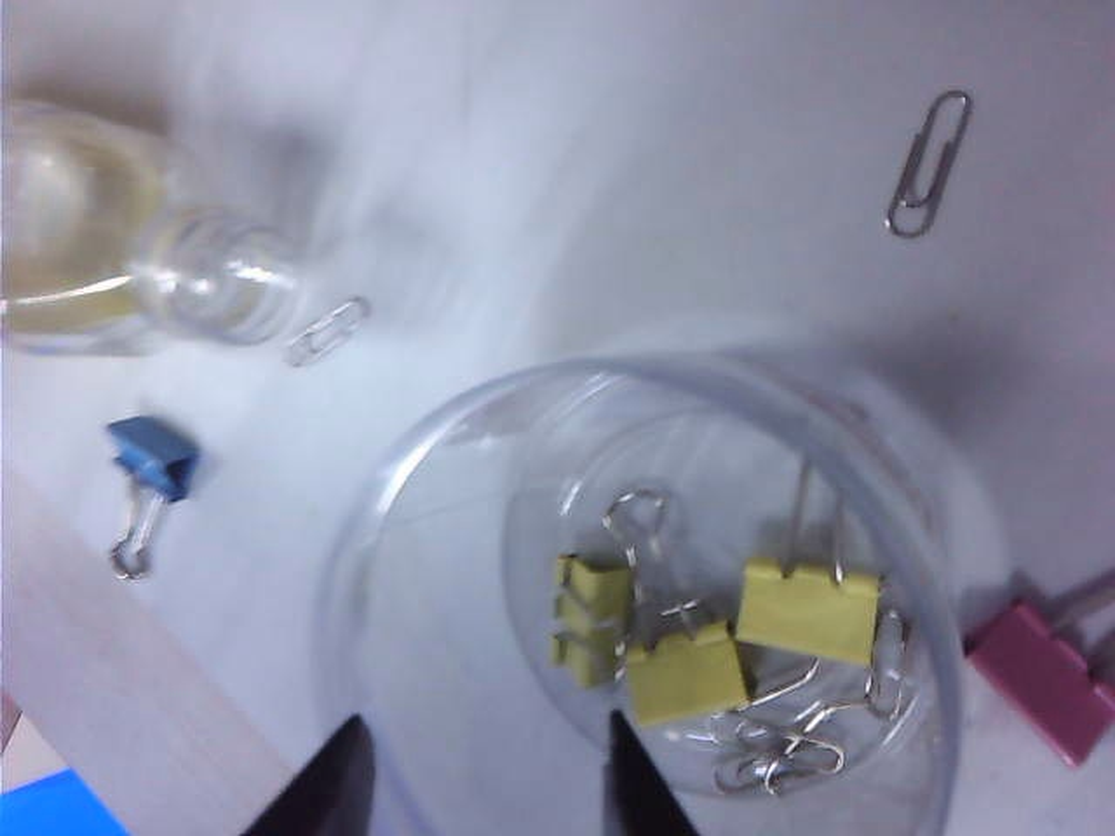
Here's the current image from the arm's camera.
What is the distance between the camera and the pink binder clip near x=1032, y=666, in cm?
The depth is 14.9 centimetres.

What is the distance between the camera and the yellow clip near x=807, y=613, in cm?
The depth is 15.8 centimetres.

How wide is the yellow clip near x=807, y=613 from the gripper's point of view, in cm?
I'd put it at 1.7 centimetres.

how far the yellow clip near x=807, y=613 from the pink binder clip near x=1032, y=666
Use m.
They're about 0.041 metres apart.

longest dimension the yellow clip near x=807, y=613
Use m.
That's around 0.025 metres.

